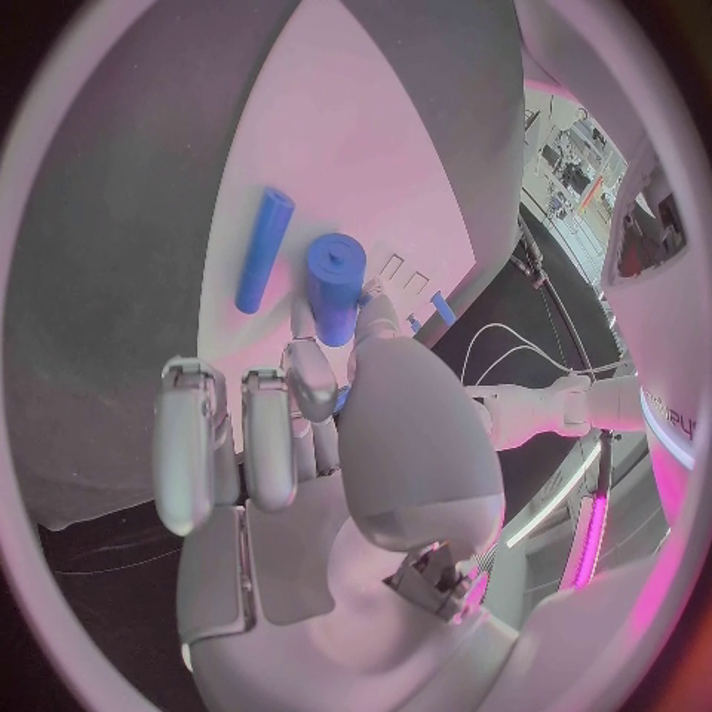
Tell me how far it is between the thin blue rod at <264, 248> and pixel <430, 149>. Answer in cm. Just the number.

11.7

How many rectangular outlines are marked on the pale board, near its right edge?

There are two rectangular outlines on the board.

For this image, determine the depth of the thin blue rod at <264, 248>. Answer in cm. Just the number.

7.6

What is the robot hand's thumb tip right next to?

The thumb tip is right next to the thick blue cylinder.

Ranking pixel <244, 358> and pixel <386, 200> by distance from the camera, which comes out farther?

pixel <244, 358>

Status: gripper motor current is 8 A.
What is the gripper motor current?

It's 8 A.

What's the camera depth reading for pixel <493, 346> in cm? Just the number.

61.5

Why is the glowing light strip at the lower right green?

It isn't green; it's pink.

